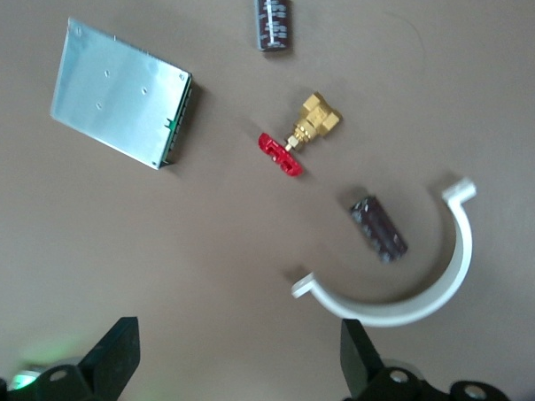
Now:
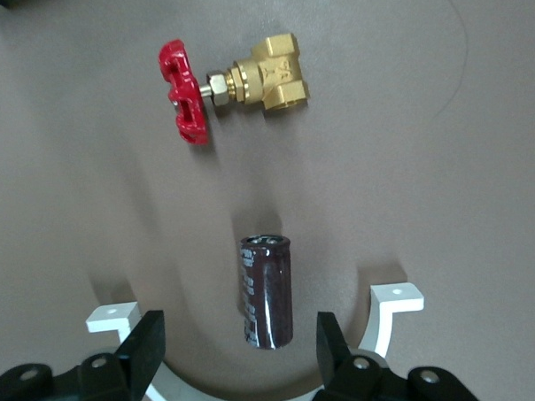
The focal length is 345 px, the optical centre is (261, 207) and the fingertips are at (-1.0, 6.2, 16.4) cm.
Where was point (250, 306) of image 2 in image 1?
[373, 242]
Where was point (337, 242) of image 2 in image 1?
[405, 180]
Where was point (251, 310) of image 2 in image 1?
[374, 244]
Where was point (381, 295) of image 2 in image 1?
[448, 195]
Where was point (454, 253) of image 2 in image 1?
[484, 145]
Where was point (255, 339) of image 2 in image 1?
[385, 259]
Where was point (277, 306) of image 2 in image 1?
[388, 233]
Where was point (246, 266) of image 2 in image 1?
[358, 222]
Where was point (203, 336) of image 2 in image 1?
[358, 272]
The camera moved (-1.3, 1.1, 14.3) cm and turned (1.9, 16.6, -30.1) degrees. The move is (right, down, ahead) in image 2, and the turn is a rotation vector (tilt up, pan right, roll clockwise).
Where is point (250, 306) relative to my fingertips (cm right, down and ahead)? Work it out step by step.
Match in image 1: (373, 242)
Lens distortion: small
Without the rotation = (373, 242) rotated by (-1.9, -16.6, 30.1) degrees = (240, 276)
Parallax in y = 276 - 306 = -30 px
Pixels from centre = 276 - 207 = 69 px
Depth = (focal length * move down - pixels from centre * move ahead) / parallax = (345 * 1.1 - 69 * 14.3) / (-30) = (379.5 - 986.7) / (-30) = -607.2 / (-30) = 20.2 cm
Right of the camera = (x - centre x) * depth / focal length = (250 - 261) * 20.2 / 345 = -0.6 cm
Down from the camera = (y - centre y) * depth / focal length = (306 - 207) * 20.2 / 345 = 5.8 cm
From the fingertips = (right, down, depth) - fingertips = (-0.6, 5.8, 20.2) - (-1.0, 6.2, 16.4) = (0.4, -0.4, 3.8) cm
Between the fingers? no
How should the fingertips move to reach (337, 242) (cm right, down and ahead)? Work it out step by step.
Match in image 1: (405, 180)
Lens distortion: small
Without the rotation = (405, 180) rotated by (-1.9, -16.6, 30.1) degrees = (294, 238)
Parallax in x = 294 - 337 = -43 px
Pixels from centre = 294 - 261 = 33 px
Depth = (focal length * move right - pixels from centre * move ahead) / parallax = (345 * (-1.3) - 33 * 14.3) / (-43) = (-448.5 - 471.9) / (-43) = -920.4 / (-43) = 21.4 cm
Right of the camera = (x - centre x) * depth / focal length = (337 - 261) * 21.4 / 345 = 4.7 cm
Down from the camera = (y - centre y) * depth / focal length = (242 - 207) * 21.4 / 345 = 2.2 cm
From the fingertips = (right, down, depth) - fingertips = (4.7, 2.2, 21.4) - (-1.0, 6.2, 16.4) = (5.7, -4.0, 5.0) cm
Between the fingers? no
